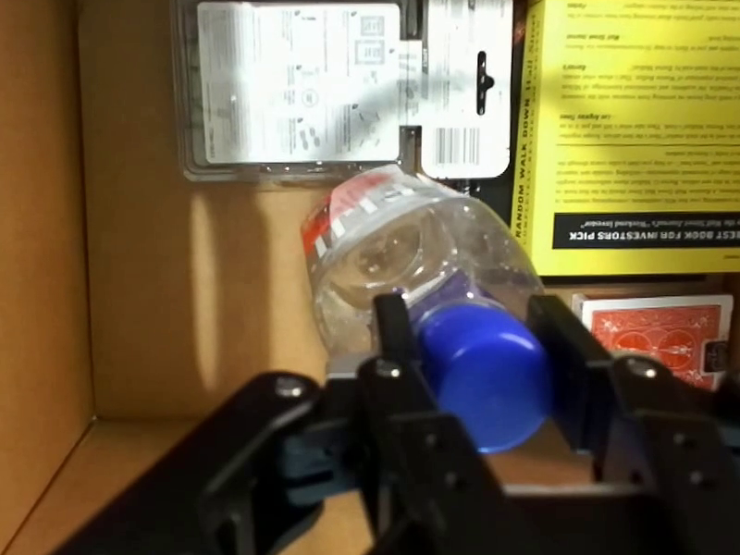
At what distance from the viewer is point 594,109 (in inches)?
13.87

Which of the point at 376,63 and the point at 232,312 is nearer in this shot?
the point at 376,63

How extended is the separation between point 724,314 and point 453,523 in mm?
386

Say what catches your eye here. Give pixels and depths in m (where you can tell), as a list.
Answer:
- yellow book (661,110): 0.356 m
- plastic package (301,81): 0.349 m
- clear bottle (440,250)
- card pack (657,336): 0.408 m

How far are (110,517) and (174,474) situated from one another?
0.011 meters

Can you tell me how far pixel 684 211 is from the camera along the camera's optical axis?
1.207ft

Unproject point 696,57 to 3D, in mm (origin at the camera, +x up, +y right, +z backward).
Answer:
(113, 167, -353)

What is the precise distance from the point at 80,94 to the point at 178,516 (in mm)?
324

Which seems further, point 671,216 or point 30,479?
point 671,216

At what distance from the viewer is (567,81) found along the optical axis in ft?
1.143

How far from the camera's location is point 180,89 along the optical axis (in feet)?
1.128

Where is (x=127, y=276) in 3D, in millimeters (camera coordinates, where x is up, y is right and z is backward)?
(1, -137, -380)

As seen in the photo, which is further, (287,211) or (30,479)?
(287,211)

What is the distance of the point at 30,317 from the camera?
29.6 cm

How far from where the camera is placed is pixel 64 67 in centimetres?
33.7

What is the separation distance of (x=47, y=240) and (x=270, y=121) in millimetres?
124

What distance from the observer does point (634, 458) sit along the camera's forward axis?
101mm

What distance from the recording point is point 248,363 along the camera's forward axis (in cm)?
40.0
